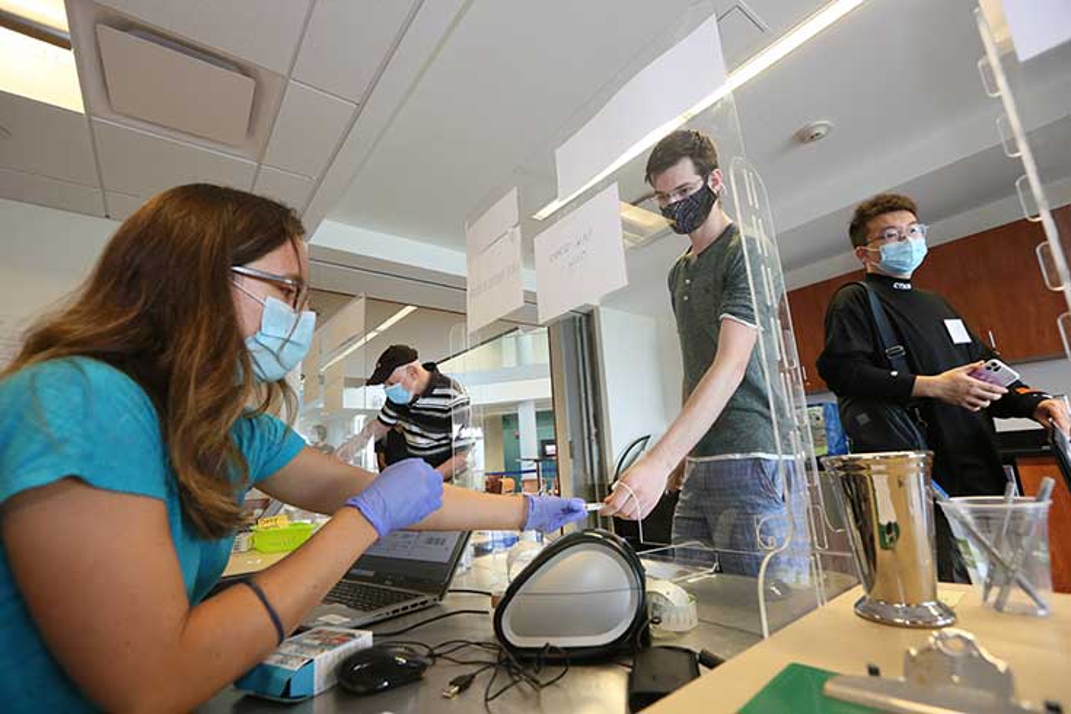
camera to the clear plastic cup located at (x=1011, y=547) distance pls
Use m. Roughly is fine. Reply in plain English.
The camera is separated from the clear plastic cup located at (x=1011, y=547) by 0.57 meters.
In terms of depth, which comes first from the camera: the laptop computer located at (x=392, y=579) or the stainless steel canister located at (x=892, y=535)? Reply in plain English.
Of the two, the laptop computer located at (x=392, y=579) and the stainless steel canister located at (x=892, y=535), the one nearest the camera is the stainless steel canister.
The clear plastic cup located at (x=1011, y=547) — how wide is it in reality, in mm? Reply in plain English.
The physical width of the clear plastic cup located at (x=1011, y=547) comes out to 87 millimeters.
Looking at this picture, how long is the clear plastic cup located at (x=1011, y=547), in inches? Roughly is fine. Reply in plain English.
The overall length of the clear plastic cup located at (x=1011, y=547) works out to 5 inches.
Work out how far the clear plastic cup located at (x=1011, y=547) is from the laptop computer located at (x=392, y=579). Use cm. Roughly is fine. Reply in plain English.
The distance separating the clear plastic cup located at (x=1011, y=547) and the laptop computer located at (x=392, y=579) is roughly 90 centimeters.
